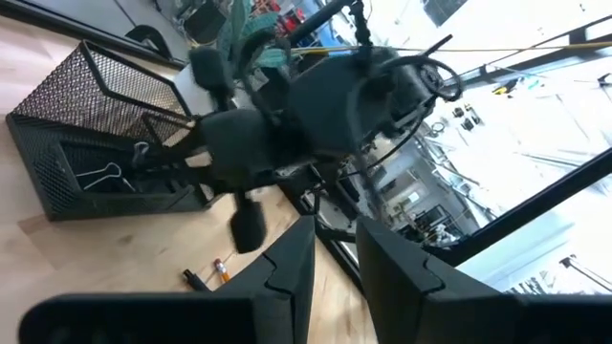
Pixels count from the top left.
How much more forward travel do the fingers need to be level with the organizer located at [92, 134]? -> 7.8 inches.
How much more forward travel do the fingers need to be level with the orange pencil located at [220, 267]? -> 8.5 inches.
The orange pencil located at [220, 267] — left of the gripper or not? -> Yes.
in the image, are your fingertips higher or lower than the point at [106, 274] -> Higher.
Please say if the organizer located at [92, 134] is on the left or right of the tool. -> Left.
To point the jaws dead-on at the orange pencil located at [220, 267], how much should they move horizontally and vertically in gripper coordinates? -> 4.6 inches left; 7.0 inches down.
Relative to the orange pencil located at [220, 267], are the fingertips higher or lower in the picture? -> Higher.
